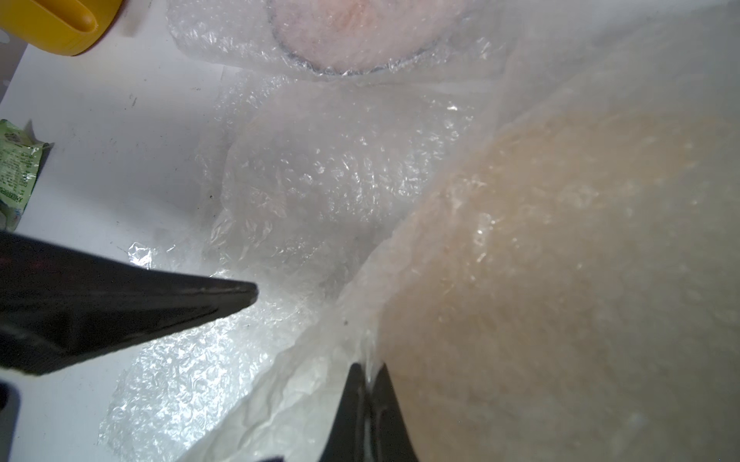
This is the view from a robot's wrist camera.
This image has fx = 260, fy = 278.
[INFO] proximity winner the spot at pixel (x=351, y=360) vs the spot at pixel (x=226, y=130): The spot at pixel (x=351, y=360).
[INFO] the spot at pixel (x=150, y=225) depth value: 23.1 centimetres.
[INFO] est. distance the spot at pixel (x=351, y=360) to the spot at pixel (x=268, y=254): 9.4 centimetres.
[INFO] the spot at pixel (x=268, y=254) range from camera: 18.7 centimetres.
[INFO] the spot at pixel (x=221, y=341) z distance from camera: 18.8 centimetres.
